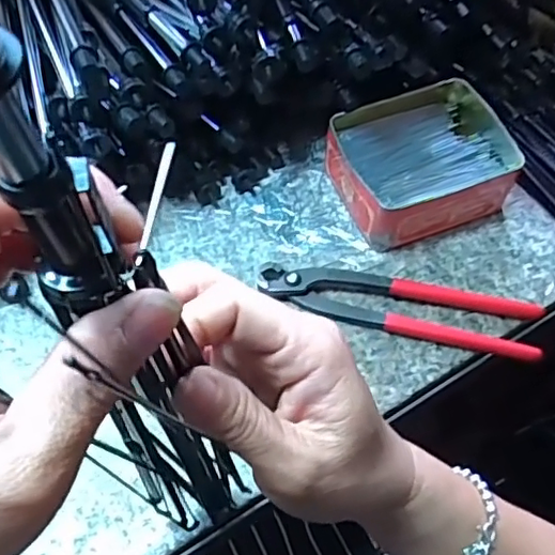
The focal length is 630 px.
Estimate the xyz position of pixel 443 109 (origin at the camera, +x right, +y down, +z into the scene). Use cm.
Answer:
(13.3, -13.3, 52.7)

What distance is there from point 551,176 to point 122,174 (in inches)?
13.18

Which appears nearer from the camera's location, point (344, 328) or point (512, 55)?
point (344, 328)

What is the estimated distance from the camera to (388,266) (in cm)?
47.6

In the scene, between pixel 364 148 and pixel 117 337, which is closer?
pixel 117 337

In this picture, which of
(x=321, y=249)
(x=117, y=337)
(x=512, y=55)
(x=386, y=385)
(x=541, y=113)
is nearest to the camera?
(x=117, y=337)

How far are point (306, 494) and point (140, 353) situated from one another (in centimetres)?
9.1

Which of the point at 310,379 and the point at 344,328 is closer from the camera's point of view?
the point at 310,379

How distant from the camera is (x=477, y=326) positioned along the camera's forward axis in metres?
0.45

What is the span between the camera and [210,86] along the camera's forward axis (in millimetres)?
442

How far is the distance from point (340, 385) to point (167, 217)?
0.31 metres

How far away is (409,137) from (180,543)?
34.8 cm

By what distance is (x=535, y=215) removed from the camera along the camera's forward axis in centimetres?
50.2

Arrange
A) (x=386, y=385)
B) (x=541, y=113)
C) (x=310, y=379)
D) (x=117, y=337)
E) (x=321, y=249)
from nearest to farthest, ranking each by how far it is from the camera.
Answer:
(x=117, y=337)
(x=310, y=379)
(x=386, y=385)
(x=321, y=249)
(x=541, y=113)

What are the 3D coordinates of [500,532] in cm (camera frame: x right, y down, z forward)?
(9.7, 11.0, 26.3)

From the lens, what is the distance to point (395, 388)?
0.42 m

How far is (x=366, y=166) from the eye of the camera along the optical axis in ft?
1.60

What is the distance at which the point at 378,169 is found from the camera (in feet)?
1.61

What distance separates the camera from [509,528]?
10.45 inches

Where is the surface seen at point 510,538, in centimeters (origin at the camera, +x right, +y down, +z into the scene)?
(10.1, 11.3, 26.4)

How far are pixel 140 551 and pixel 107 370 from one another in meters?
0.26

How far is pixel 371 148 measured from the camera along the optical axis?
503mm

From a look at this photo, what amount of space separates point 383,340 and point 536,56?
0.37 metres
